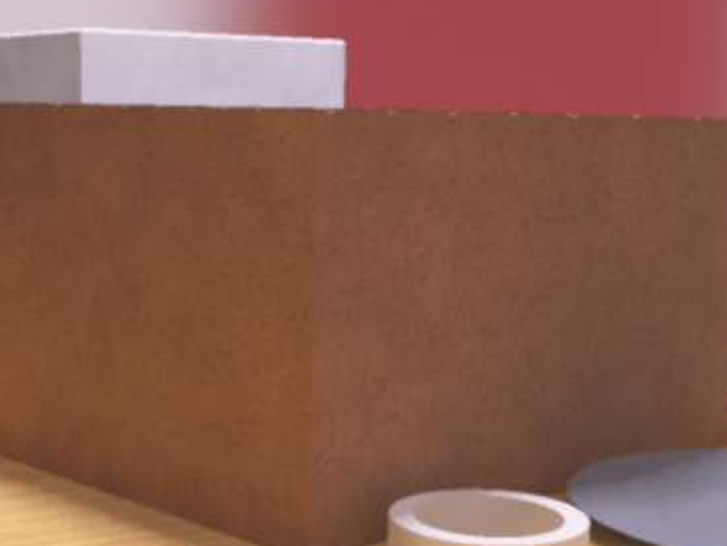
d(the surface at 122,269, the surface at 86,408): 9.1 centimetres
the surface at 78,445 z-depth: 84.8 centimetres
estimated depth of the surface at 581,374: 86.6 centimetres
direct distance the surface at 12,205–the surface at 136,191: 12.3 centimetres
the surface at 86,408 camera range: 84.0 centimetres
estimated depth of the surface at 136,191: 79.3 centimetres
